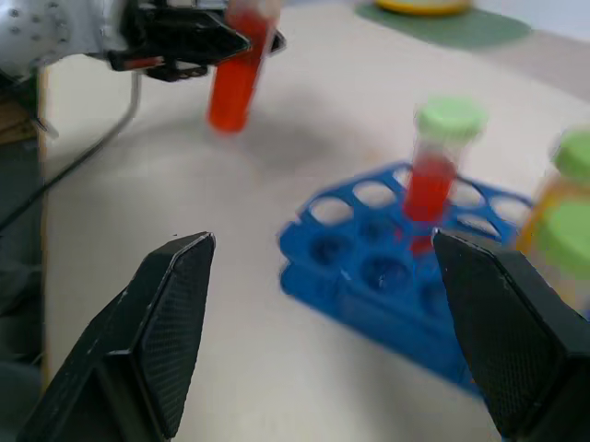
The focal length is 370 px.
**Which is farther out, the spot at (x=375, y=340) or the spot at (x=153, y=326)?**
the spot at (x=375, y=340)

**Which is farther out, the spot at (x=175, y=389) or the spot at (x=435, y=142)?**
the spot at (x=435, y=142)

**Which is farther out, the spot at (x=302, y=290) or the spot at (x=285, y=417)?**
the spot at (x=302, y=290)

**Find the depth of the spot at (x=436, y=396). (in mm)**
188 mm

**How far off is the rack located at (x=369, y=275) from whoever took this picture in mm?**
209 mm

